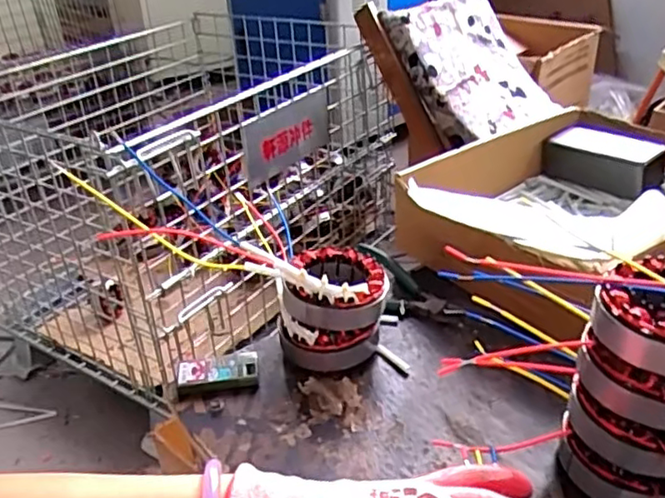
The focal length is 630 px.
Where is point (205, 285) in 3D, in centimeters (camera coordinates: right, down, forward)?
(-21.8, 6.2, 108.5)

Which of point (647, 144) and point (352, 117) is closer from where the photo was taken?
point (647, 144)

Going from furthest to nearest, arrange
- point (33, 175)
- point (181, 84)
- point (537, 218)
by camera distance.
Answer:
1. point (181, 84)
2. point (33, 175)
3. point (537, 218)

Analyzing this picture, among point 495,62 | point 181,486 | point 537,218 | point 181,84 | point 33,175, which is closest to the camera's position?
point 181,486

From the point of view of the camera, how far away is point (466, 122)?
4.148ft

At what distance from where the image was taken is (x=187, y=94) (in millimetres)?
1906

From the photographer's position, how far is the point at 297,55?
148.3cm

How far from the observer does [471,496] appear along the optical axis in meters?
0.359

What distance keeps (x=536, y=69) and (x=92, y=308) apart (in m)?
1.121

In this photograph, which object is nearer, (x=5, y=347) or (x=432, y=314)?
(x=432, y=314)

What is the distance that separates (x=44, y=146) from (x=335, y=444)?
904mm

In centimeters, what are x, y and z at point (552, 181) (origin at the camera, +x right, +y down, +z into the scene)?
(26.6, -8.2, 76.3)

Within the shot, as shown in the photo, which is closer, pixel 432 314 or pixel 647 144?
pixel 432 314

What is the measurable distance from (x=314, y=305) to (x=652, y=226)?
0.931 ft

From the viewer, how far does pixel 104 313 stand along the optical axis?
124.6 cm

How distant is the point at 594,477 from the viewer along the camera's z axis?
0.417 metres

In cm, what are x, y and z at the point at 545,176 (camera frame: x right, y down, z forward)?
(26.0, -8.9, 77.0)

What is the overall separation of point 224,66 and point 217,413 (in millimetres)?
1382

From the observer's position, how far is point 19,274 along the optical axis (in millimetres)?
1300

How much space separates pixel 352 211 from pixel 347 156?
128mm

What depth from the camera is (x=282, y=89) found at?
139.3 centimetres

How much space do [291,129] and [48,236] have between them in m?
0.520

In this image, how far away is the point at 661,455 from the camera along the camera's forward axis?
0.375 m
